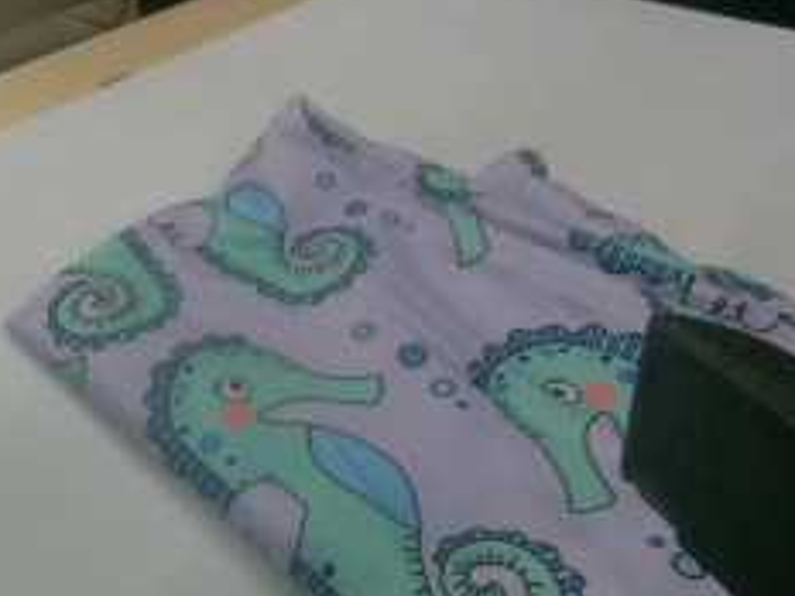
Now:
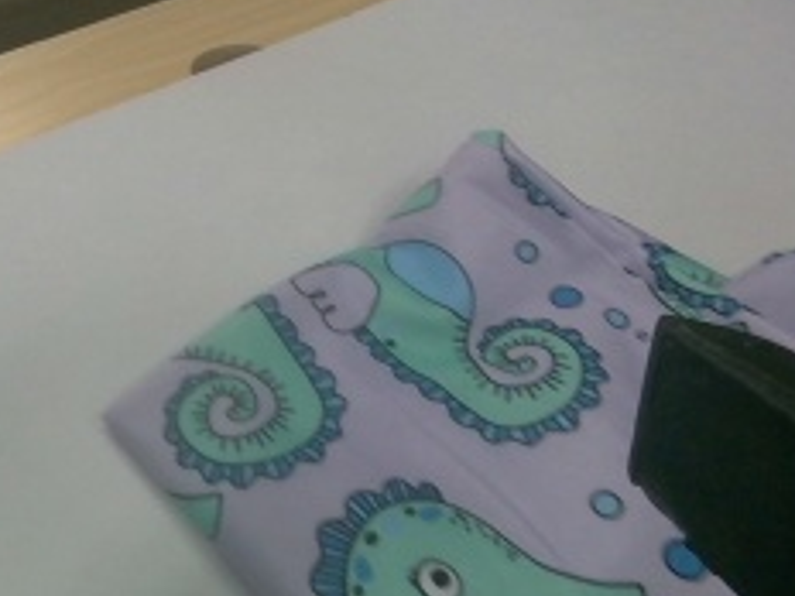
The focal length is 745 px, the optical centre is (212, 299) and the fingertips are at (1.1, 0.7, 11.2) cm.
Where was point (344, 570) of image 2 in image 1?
[168, 390]
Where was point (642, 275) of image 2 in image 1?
[410, 186]
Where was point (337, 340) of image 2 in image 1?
[180, 254]
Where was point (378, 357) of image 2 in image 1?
[211, 263]
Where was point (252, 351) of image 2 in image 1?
[113, 265]
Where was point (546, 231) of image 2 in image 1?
[340, 163]
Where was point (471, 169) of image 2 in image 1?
[283, 126]
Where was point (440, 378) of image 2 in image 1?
[255, 270]
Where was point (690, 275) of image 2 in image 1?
[444, 181]
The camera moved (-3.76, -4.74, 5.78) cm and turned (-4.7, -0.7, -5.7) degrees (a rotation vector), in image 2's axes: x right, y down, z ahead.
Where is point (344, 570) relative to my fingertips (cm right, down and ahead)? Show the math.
Same point in image 1: (168, 390)
Lens distortion: small
Corrected for the turn = (168, 390) rotated by (4.7, 0.7, 5.7) degrees = (172, 324)
Parallax in y = 324 − 570 = -246 px
Pixels from centre = 324 − 299 = 25 px
Depth = (focal length × move down − pixels from centre × move ahead) / parallax = (745 × (-4.74) − 25 × 5.78) / (-246) = (-3531.3 − 144.5) / (-246) = -3675.8 / (-246) = 14.9 cm
Right of the camera = (x − centre x) × depth / focal length = (344 − 212) × 14.9 / 745 = 2.6 cm
Down from the camera = (y − centre y) × depth / focal length = (570 − 299) × 14.9 / 745 = 5.4 cm
Offset = (right, down, depth) − fingertips = (2.6, 5.4, 14.9) − (1.1, 0.7, 11.2) = (1.5, 4.7, 3.7) cm
If I closed now, would that point be between the fingertips? no
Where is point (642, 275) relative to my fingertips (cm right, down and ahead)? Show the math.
Same point in image 1: (410, 186)
Lens distortion: small
Corrected for the turn = (410, 186) rotated by (4.7, 0.7, 5.7) degrees = (436, 143)
Parallax in x = 436 − 642 = -206 px
Pixels from centre = 436 − 212 = 224 px
Depth = (focal length × move right − pixels from centre × move ahead) / parallax = (745 × (-3.76) − 224 × 5.78) / (-206) = (-2801.2 − 1294.72) / (-206) = -4095.92 / (-206) = 19.9 cm
Right of the camera = (x − centre x) × depth / focal length = (642 − 212) × 19.9 / 745 = 11.5 cm
Down from the camera = (y − centre y) × depth / focal length = (275 − 299) × 19.9 / 745 = -0.6 cm
Offset = (right, down, depth) − fingertips = (11.5, -0.6, 19.9) − (1.1, 0.7, 11.2) = (10.4, -1.3, 8.7) cm
If I closed now, would that point be between the fingertips? no
